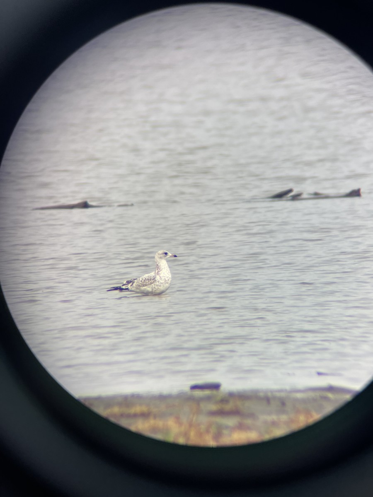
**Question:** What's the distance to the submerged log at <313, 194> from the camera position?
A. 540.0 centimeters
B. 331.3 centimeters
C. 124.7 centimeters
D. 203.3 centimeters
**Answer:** B

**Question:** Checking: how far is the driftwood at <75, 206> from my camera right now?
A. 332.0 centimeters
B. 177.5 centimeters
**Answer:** A

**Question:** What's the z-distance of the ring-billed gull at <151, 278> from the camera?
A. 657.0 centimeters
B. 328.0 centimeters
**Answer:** B

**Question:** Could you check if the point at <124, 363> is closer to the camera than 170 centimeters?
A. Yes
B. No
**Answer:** B

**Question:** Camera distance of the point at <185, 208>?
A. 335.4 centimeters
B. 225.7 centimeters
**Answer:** A

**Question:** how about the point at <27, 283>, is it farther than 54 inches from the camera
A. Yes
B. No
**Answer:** A

